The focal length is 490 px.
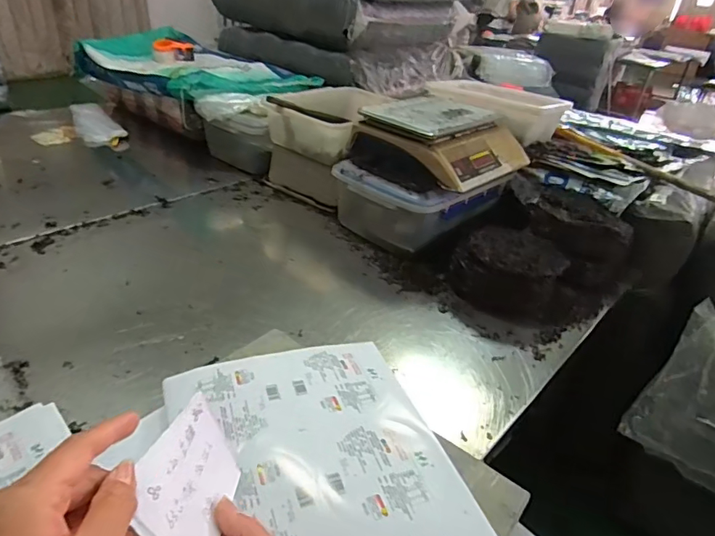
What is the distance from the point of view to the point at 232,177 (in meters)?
1.57

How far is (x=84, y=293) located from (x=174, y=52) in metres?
1.50

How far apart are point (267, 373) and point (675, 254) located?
3.638 feet

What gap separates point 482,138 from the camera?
3.918 ft

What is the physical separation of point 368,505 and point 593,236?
32.32 inches

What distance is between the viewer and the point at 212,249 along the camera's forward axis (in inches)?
42.97

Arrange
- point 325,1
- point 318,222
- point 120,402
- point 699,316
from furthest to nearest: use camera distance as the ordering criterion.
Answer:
point 325,1, point 318,222, point 699,316, point 120,402

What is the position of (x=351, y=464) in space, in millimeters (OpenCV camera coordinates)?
(-7, 245, 605)

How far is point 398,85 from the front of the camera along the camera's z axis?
200.3 cm

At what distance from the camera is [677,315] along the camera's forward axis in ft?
4.32

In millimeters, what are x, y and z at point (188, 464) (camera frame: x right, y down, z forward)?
(-116, 135, 334)

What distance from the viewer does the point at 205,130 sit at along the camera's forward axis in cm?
164.0

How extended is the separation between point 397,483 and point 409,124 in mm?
804

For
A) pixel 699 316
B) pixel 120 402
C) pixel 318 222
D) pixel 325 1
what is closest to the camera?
pixel 120 402

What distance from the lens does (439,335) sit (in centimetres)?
93.3

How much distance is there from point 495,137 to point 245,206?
69.2cm

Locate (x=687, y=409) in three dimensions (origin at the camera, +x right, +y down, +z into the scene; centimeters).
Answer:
(72.4, 31.0, 106.7)

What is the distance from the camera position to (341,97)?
166.6 centimetres

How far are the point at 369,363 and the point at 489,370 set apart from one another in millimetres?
233

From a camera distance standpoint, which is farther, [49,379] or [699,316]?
[699,316]

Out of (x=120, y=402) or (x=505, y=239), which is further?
(x=505, y=239)

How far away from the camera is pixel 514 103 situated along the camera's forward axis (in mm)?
1342

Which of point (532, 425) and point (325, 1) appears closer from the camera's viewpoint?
point (532, 425)
